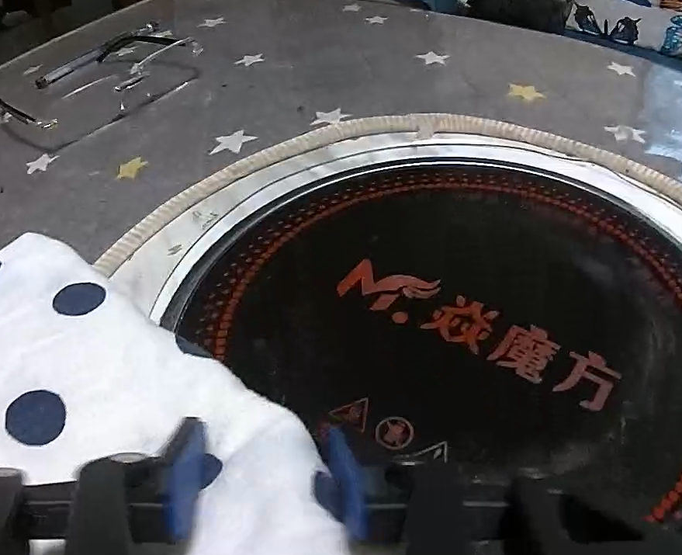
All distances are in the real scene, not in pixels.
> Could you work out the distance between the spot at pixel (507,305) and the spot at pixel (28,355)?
173 mm.
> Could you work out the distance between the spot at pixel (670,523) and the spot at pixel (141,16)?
685 mm.
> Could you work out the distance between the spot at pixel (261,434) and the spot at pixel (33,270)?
106 mm.
